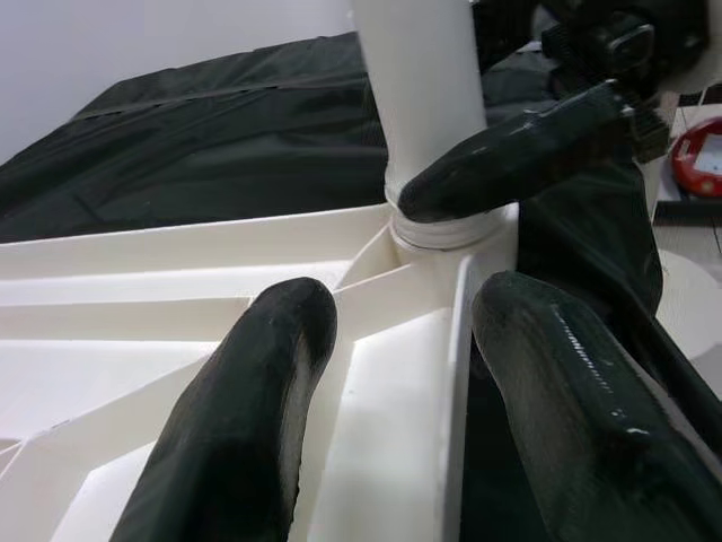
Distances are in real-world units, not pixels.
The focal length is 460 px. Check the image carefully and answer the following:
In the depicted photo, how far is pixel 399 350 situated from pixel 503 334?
0.10m

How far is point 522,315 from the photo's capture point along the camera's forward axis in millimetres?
76

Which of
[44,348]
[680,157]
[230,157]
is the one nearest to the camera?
[44,348]

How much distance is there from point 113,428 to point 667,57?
0.767ft

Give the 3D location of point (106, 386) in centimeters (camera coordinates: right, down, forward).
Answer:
(-12.4, 5.8, 21.5)

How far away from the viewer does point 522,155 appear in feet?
0.42

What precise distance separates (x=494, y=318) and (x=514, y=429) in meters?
0.02

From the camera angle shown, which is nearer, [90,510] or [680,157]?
[90,510]

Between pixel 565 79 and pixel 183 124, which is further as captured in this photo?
pixel 183 124

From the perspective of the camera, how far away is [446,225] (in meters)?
0.16

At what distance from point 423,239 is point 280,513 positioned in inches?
4.66

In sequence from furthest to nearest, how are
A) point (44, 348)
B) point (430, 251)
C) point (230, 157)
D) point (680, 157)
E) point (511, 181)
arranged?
point (680, 157) > point (230, 157) > point (44, 348) > point (430, 251) > point (511, 181)

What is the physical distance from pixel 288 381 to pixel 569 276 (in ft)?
0.55

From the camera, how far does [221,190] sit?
317mm

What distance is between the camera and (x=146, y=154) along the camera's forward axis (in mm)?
385

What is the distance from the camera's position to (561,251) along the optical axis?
0.670 ft

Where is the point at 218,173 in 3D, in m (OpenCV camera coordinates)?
(-0.109, -0.068, 0.334)

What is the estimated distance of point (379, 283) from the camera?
17.6 centimetres

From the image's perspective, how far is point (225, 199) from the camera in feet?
1.01

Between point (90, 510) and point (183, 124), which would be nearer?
point (90, 510)

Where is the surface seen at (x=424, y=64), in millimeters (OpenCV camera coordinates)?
(17, -57, 129)

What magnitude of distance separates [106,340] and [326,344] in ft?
0.64

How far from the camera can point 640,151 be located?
13.2cm
